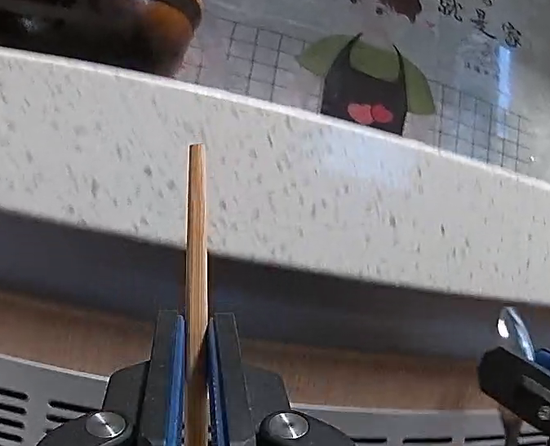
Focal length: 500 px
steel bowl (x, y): Not in this picture
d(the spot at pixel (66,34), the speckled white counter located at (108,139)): 0.257 m
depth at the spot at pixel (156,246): 0.159 m
